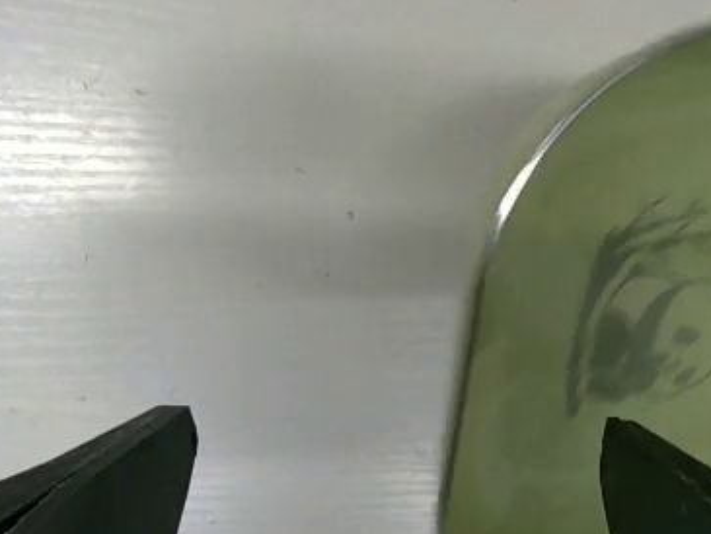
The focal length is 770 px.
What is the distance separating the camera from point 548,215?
0.171 metres

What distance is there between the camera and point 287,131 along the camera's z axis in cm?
26.7

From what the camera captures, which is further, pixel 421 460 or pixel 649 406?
pixel 421 460

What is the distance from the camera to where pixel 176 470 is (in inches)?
5.67

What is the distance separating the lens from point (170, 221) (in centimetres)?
26.3

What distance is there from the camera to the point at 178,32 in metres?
0.256

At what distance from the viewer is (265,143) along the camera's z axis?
0.872ft

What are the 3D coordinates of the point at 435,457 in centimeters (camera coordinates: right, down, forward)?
(3.1, 7.5, 29.4)

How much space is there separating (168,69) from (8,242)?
0.245ft

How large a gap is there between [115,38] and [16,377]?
4.48 inches

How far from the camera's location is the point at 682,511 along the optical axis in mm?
96

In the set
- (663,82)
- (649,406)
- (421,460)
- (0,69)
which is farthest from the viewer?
(421,460)

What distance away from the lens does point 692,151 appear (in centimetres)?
17.4

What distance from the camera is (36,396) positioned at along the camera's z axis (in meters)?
0.261

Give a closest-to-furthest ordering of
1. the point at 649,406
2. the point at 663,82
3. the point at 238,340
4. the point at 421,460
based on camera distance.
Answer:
the point at 663,82, the point at 649,406, the point at 238,340, the point at 421,460

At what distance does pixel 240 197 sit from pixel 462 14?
3.94 inches

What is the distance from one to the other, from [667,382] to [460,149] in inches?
4.72

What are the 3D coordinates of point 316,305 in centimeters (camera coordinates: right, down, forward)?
(-1.3, 1.4, 27.6)

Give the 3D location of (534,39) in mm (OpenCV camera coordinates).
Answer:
(65, -81, 280)

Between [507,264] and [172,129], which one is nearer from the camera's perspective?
[507,264]

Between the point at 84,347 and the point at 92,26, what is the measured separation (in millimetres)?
102

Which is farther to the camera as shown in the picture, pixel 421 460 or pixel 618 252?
pixel 421 460

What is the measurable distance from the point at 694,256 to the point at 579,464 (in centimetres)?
6.2
